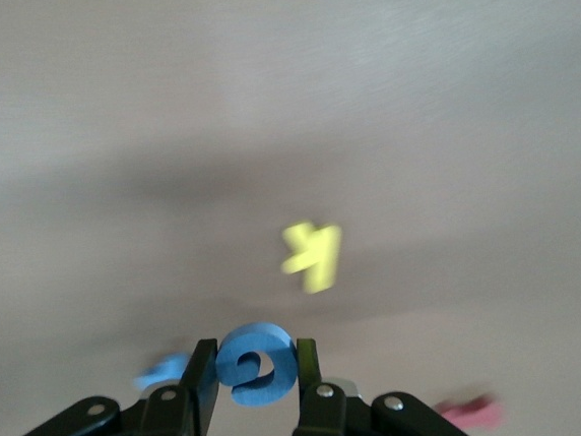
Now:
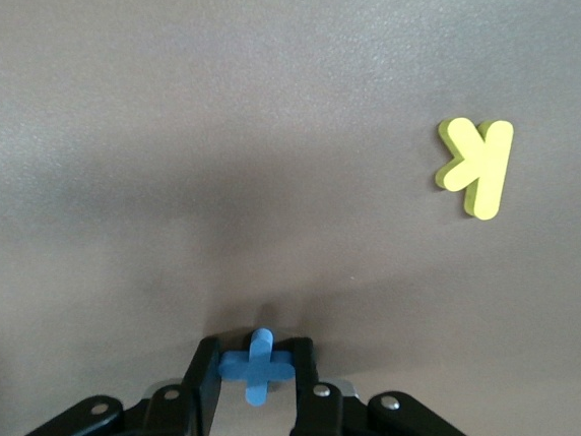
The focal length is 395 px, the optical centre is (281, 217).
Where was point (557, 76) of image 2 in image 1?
[361, 204]
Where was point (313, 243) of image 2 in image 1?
[205, 298]
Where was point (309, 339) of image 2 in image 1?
on the gripper
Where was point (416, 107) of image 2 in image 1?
[271, 217]
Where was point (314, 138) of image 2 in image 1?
[205, 233]
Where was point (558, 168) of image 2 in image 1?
[366, 260]
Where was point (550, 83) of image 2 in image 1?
[357, 208]
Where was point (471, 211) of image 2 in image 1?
[305, 286]
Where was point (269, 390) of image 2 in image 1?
hidden
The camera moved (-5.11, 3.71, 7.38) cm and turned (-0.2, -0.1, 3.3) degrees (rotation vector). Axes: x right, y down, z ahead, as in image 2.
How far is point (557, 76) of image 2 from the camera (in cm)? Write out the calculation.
Same point in image 1: (361, 204)
Lens distortion: small
Without the rotation = (361, 204) rotated by (0.2, 0.1, -3.3) degrees = (361, 198)
Parallax in x = 361 - 557 = -196 px
Pixels from centre = 361 - 281 = 80 px
Depth = (focal length * move right - pixels from centre * move ahead) / parallax = (395 * (-5.11) - 80 * 7.38) / (-196) = (-2018.45 - 590.4) / (-196) = -2608.85 / (-196) = 13.3 cm
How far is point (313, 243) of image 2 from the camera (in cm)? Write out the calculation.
Same point in image 1: (205, 298)
Lens distortion: small
Without the rotation = (205, 298) rotated by (0.2, 0.1, -3.3) degrees = (211, 301)
Parallax in x = 211 - 313 = -102 px
Pixels from centre = 211 - 281 = -70 px
Depth = (focal length * move right - pixels from centre * move ahead) / parallax = (395 * (-5.11) - (-70) * 7.38) / (-102) = (-2018.45 - (-516.6)) / (-102) = -1501.85 / (-102) = 14.7 cm
